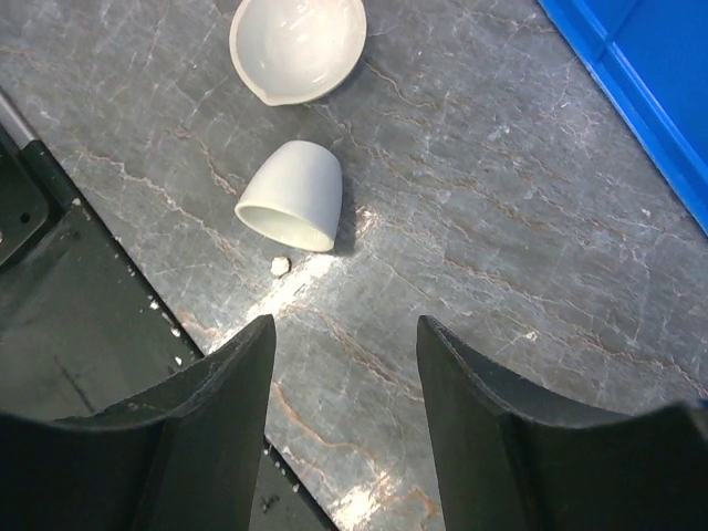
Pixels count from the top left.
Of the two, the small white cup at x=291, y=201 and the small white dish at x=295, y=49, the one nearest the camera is the small white cup.
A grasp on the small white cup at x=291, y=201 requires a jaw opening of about 39 millimetres.
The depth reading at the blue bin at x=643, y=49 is 159 millimetres.
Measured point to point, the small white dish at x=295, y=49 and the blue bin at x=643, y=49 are 146 millimetres apart.
